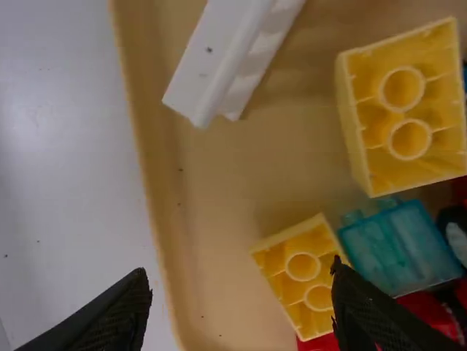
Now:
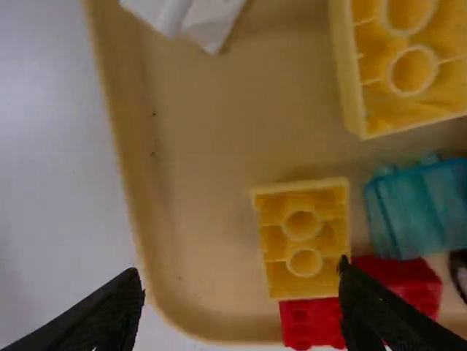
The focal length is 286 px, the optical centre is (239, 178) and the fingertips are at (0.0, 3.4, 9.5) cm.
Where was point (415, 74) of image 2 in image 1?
[413, 141]
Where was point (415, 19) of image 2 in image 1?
[409, 98]
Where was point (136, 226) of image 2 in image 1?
[165, 274]
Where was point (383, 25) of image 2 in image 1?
[382, 103]
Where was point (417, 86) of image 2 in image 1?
[415, 152]
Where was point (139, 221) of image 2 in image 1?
[168, 270]
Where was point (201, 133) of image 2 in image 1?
[222, 187]
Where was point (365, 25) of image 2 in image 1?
[366, 102]
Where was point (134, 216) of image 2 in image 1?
[163, 264]
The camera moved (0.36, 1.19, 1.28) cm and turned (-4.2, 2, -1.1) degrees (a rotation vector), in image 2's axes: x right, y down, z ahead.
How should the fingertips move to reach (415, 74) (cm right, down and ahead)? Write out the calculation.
In image 1: (413, 141)
Lens distortion: small
Without the rotation = (413, 141) rotated by (4.2, -2, 1.1) degrees = (402, 124)
Parallax in y = 124 - 74 = 50 px
Pixels from centre = 124 - 178 = -54 px
Depth = (focal length * move down - pixels from centre * move ahead) / parallax = (286 * 1.19 - (-54) * 1.28) / 50 = (340.34 - (-69.12)) / 50 = 409.46 / 50 = 8.2 cm
Right of the camera = (x - centre x) * depth / focal length = (415 - 239) * 8.2 / 286 = 5.0 cm
Down from the camera = (y - centre y) * depth / focal length = (74 - 178) * 8.2 / 286 = -3.0 cm
Offset = (right, down, depth) - fingertips = (5.0, -3.0, 8.2) - (0.0, 3.4, 9.5) = (5.0, -6.4, -1.3) cm
Would closing now pinch that exact spot? no
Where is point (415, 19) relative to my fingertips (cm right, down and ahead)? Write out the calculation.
In image 1: (409, 98)
Lens distortion: small
Without the rotation = (409, 98) rotated by (4.2, -2, 1.1) degrees = (401, 80)
Parallax in y = 80 - 19 = 61 px
Pixels from centre = 80 - 178 = -98 px
Depth = (focal length * move down - pixels from centre * move ahead) / parallax = (286 * 1.19 - (-98) * 1.28) / 61 = (340.34 - (-125.44)) / 61 = 465.78 / 61 = 7.6 cm
Right of the camera = (x - centre x) * depth / focal length = (415 - 239) * 7.6 / 286 = 4.7 cm
Down from the camera = (y - centre y) * depth / focal length = (19 - 178) * 7.6 / 286 = -4.2 cm
Offset = (right, down, depth) - fingertips = (4.7, -4.2, 7.6) - (0.0, 3.4, 9.5) = (4.7, -7.6, -1.9) cm
Would closing now pinch that exact spot? no
